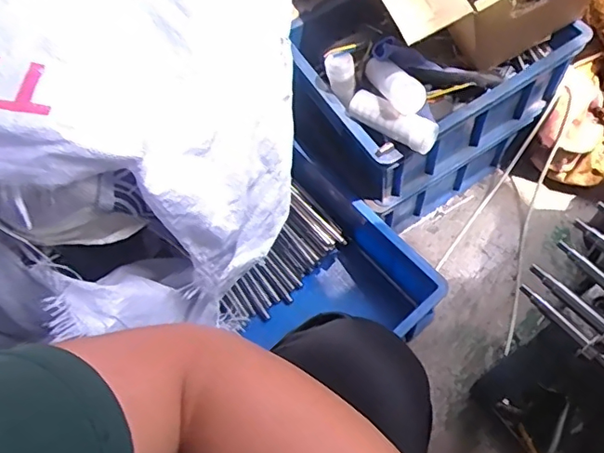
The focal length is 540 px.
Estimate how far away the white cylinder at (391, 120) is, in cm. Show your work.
Endpoints: (349, 102), (435, 141)
Physical size ≈ 12.5 cm
Apparent size = √((435 − 349)² + (141 − 102)²) = 94 px
Distance from the camera = focal length × physical size / apparent size = 540 × 12.5 / 94 = 71.8 cm
